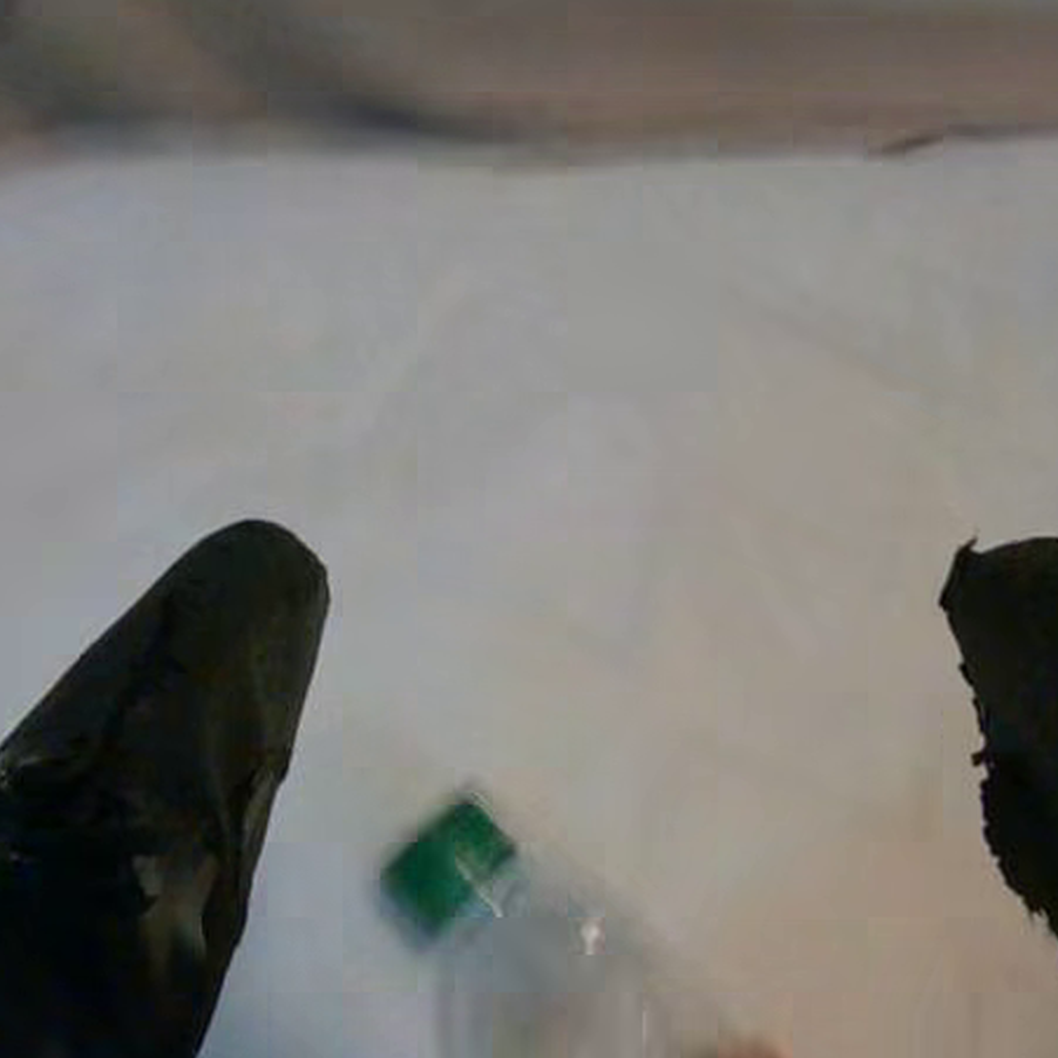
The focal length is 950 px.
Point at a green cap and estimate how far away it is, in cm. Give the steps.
Pixel: (444, 862)
Edge pixels: (401, 907), (495, 826)
Span in the image = √((495 − 401)² + (907 − 826)²) = 124 px
Physical span ≈ 3.0 cm
Depth = focal length × physical span ÷ span in the image = 950 × 3.0 ÷ 124 = 23.0 cm
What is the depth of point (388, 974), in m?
0.235
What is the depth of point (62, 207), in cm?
34.7
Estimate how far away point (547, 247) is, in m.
0.418
